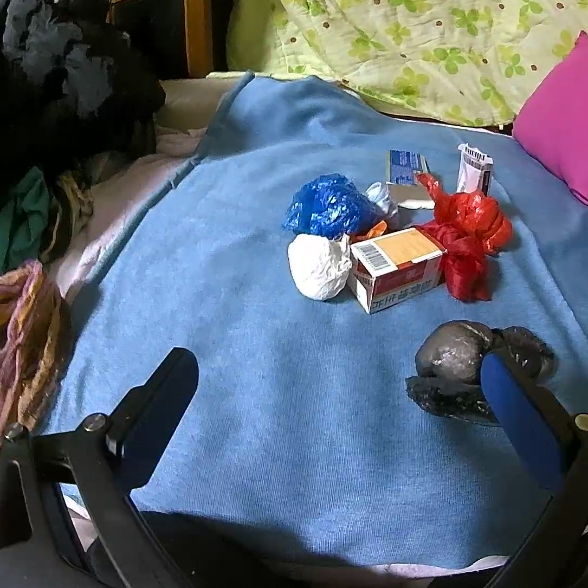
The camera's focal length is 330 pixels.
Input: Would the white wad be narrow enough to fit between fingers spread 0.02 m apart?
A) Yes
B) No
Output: B
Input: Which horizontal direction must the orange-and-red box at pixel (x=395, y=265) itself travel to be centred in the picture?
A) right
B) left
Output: B
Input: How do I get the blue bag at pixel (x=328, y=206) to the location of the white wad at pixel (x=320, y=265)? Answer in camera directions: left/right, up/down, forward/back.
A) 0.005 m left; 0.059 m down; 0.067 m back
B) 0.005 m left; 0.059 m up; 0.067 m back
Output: A
